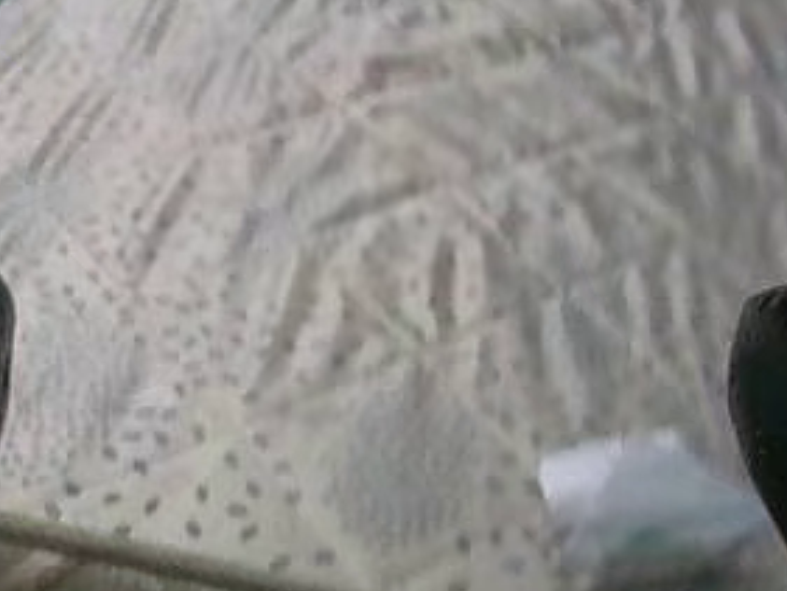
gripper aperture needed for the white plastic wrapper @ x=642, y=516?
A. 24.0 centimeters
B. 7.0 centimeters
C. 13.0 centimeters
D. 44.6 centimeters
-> B.
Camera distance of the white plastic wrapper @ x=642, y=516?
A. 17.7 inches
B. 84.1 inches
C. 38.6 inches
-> A.
